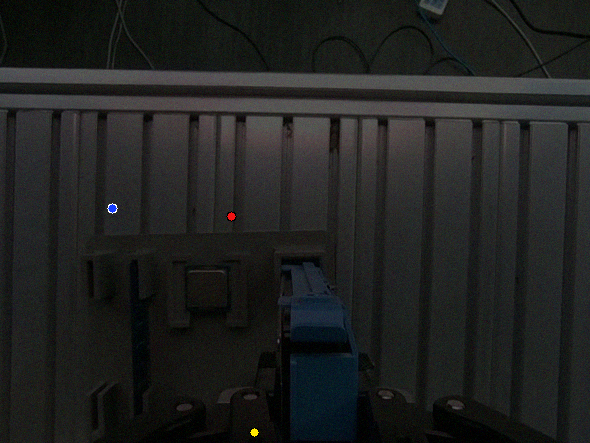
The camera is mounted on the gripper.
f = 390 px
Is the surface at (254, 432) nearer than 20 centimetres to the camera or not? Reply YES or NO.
YES

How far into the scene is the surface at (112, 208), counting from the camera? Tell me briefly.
Around 32.6 centimetres.

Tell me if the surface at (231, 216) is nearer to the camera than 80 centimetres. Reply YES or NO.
YES

